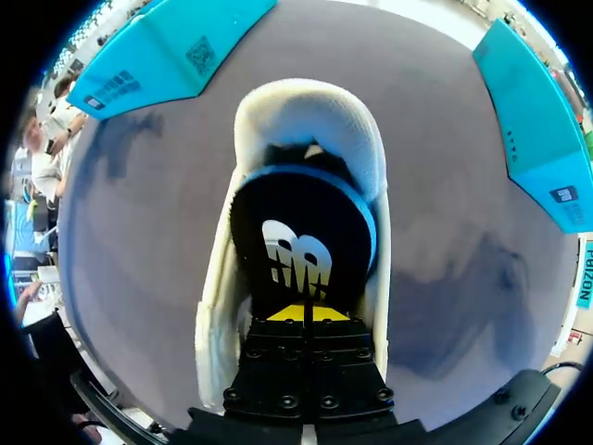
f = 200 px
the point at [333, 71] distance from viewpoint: 163 millimetres
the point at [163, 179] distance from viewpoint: 166 millimetres
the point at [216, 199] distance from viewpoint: 162 millimetres
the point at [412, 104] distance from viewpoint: 158 millimetres
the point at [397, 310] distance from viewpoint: 151 millimetres
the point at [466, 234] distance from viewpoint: 150 millimetres
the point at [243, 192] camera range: 62 millimetres
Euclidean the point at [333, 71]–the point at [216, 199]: 183 millimetres
